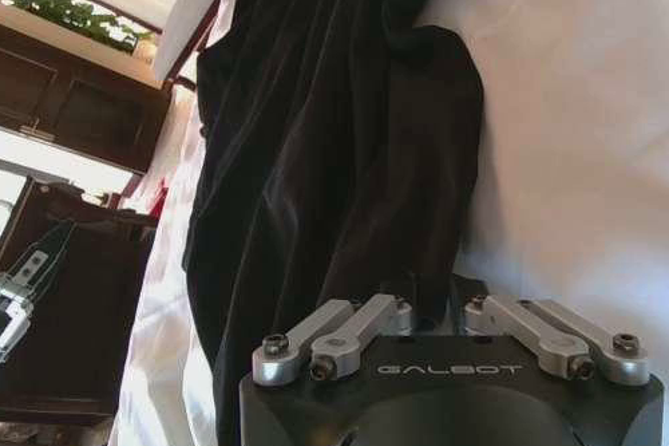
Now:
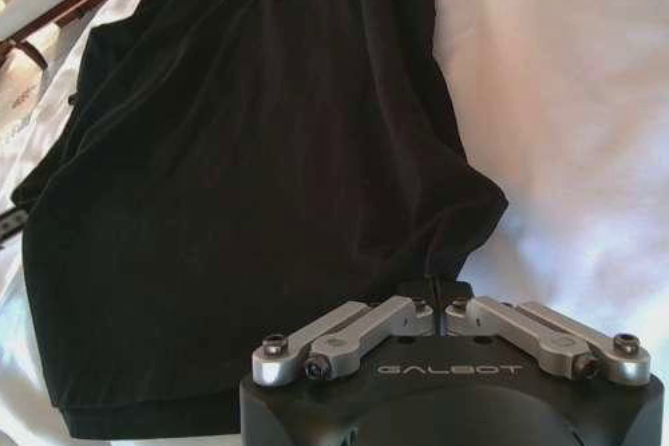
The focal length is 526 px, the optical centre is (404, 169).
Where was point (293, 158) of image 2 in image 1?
[423, 157]
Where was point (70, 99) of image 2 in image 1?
[201, 132]
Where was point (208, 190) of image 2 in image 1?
[339, 214]
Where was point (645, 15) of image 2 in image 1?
out of view
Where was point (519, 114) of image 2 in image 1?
out of view
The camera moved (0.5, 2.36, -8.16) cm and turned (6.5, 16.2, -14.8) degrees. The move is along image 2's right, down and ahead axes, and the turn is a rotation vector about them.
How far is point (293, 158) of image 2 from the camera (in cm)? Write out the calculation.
Match in image 1: (423, 157)
Lens distortion: small
Without the rotation = (423, 157) rotated by (-6.5, -16.2, 14.8) degrees = (268, 203)
Parallax in y = 203 - 158 = 45 px
Pixels from centre = 203 - 169 = 34 px
Depth = (focal length · move down - pixels from centre · move ahead) / parallax = (526 · 2.36 - 34 · (-8.16)) / 45 = (1241.36 - (-277.44)) / 45 = 1518.8 / 45 = 33.8 cm
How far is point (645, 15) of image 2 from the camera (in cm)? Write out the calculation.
Match in image 1: out of view, so can't triangulate
Depth by eye ≈ 28.3 cm
